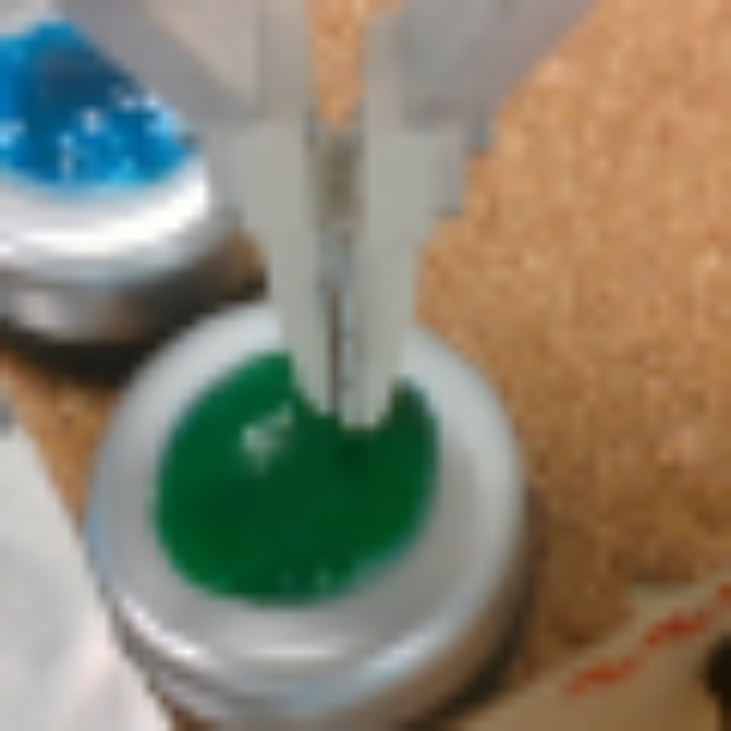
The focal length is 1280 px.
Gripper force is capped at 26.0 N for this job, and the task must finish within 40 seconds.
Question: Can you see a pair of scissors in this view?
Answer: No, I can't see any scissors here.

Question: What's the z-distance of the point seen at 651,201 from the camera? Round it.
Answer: 0.25 m

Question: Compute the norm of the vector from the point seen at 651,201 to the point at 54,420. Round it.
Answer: 0.12 m

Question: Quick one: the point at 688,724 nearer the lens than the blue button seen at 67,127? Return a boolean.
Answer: false

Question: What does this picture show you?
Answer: It shows my gripper fingertips at a green, silver-rimmed button on a speckled brown surface, with a blue one partly in view beside it.

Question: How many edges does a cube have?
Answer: Twelve edges

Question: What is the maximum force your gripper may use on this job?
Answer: My gripper may use at most 26.0 N.

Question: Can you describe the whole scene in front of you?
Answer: My pale gripper fingers are close together over a round green button with a silvery rim. A blue one with a similar rim is partly in view at the top left, and both sit on a brown, cork-like surface. Something whitish shows at the bottom left, and a beige item with red marks is at the bottom right.

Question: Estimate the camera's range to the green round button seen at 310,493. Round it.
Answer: 0.18 m

